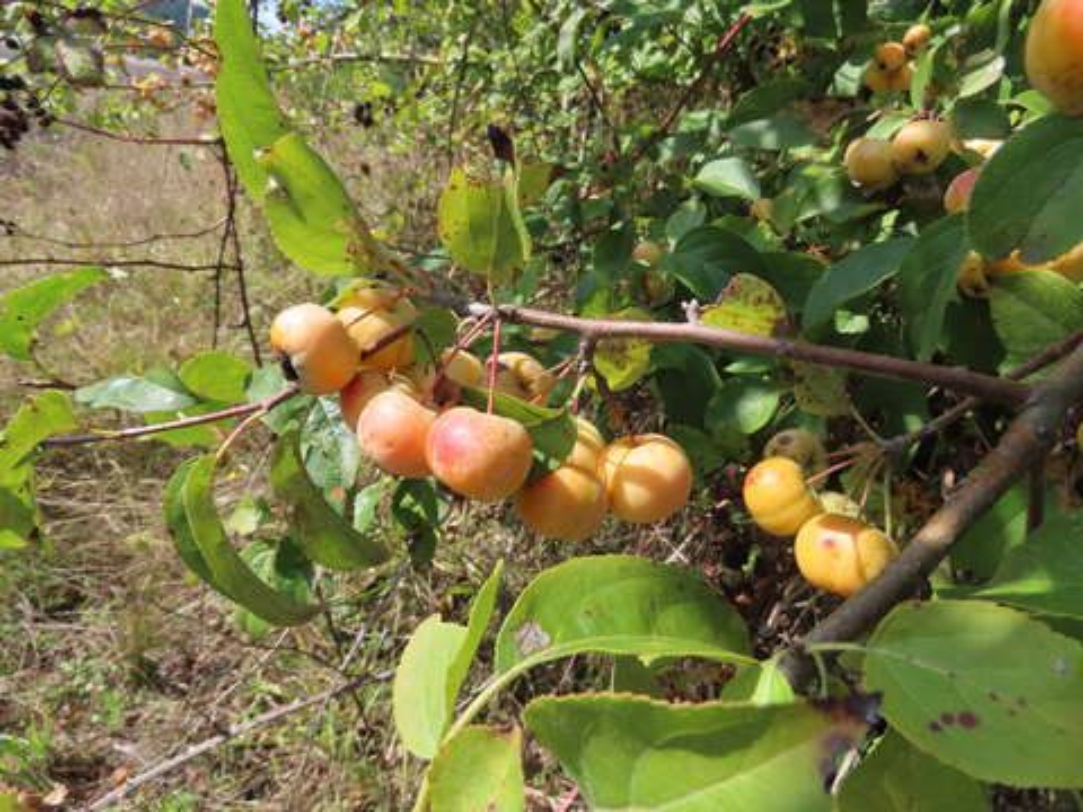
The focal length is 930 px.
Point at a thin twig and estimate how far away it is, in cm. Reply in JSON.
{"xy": [174, 422], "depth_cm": 29.8}
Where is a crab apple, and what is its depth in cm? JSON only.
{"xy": [479, 454], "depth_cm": 22.4}
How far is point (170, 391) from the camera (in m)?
0.306
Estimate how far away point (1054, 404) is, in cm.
23.2
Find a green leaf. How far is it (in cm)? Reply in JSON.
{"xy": [619, 614], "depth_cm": 20.3}
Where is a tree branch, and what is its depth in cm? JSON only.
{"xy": [763, 350], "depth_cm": 24.9}
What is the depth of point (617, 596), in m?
0.205
